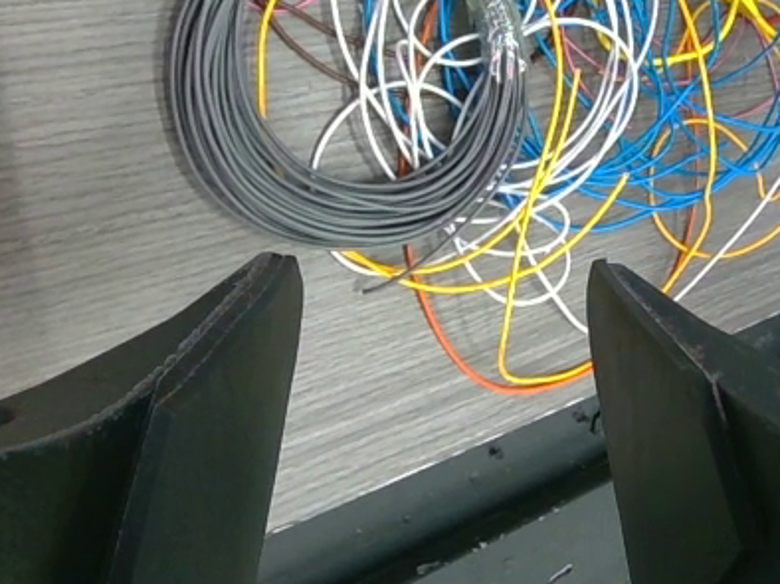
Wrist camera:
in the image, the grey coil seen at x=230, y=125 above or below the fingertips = above
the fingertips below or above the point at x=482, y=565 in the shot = above
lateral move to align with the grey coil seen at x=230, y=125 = left: 6.5 cm
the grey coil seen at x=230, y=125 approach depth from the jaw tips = 8.2 cm
